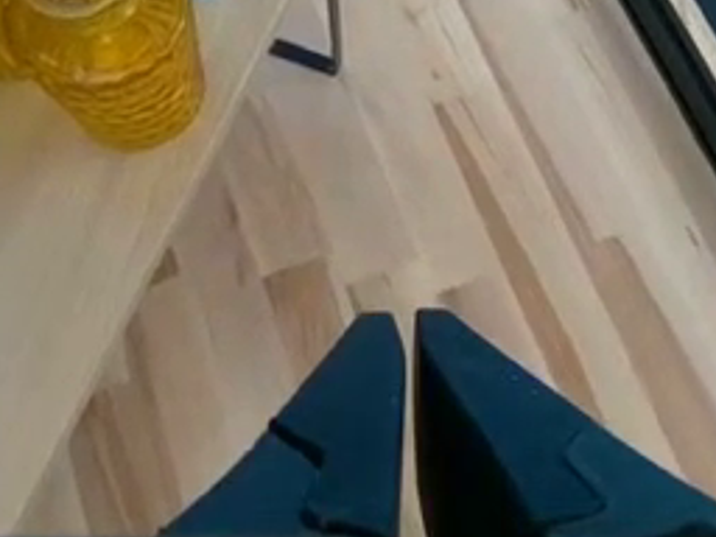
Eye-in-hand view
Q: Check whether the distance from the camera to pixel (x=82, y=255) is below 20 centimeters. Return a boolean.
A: False
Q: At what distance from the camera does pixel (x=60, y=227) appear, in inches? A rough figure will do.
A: 15 inches.
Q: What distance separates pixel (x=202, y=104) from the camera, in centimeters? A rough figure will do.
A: 40 centimeters.
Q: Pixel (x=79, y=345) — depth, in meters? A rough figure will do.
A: 0.37 meters.
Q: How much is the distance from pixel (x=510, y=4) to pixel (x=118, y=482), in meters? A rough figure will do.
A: 0.38 meters.
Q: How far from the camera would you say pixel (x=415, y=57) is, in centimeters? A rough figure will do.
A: 57 centimeters.
